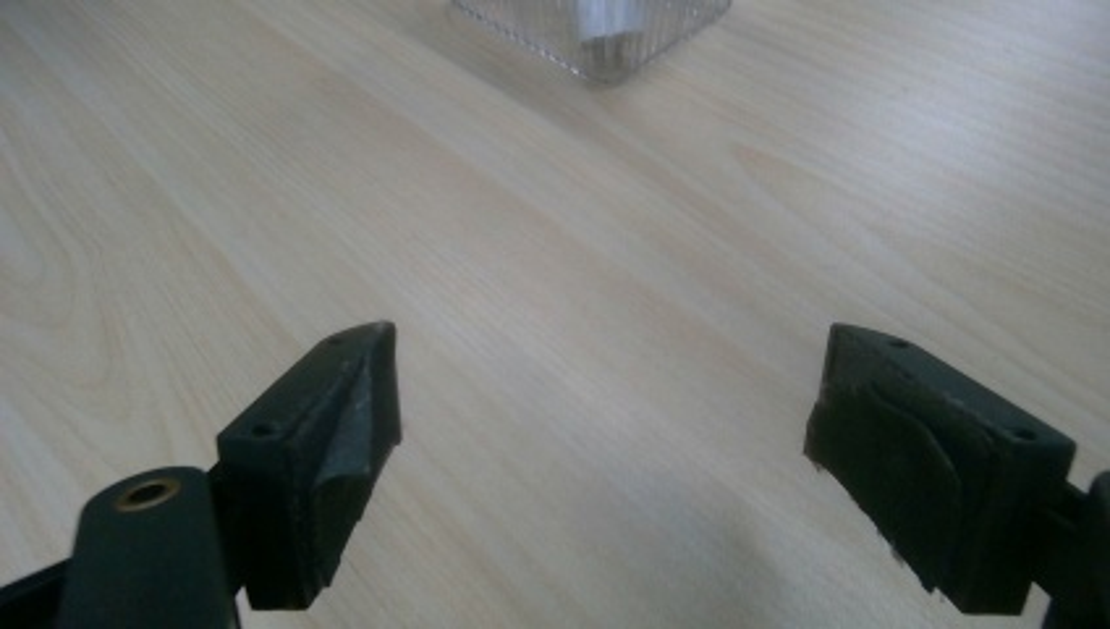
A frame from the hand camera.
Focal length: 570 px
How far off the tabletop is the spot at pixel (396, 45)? 0.0 cm.
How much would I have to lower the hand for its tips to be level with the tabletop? 4.0 cm.
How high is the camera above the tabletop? 13.9 cm.
